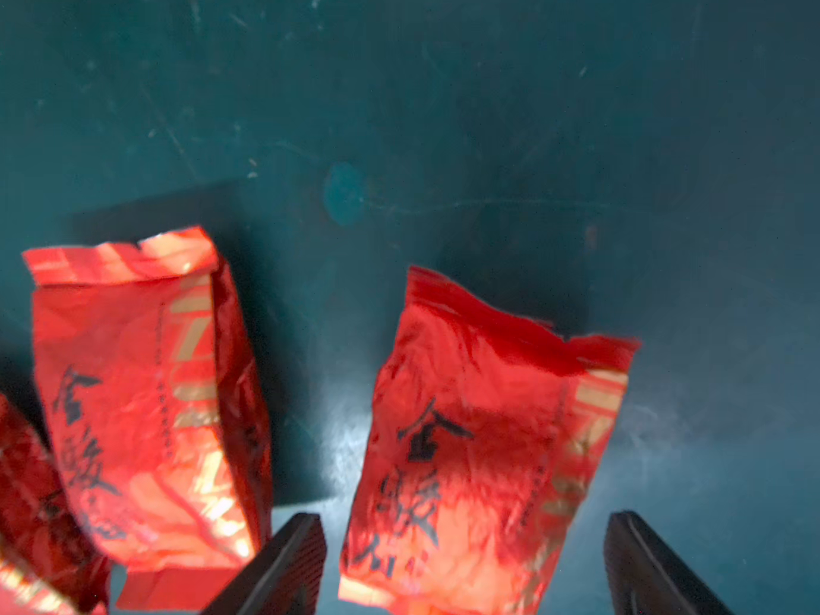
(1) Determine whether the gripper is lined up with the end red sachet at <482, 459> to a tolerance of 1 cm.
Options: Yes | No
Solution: No
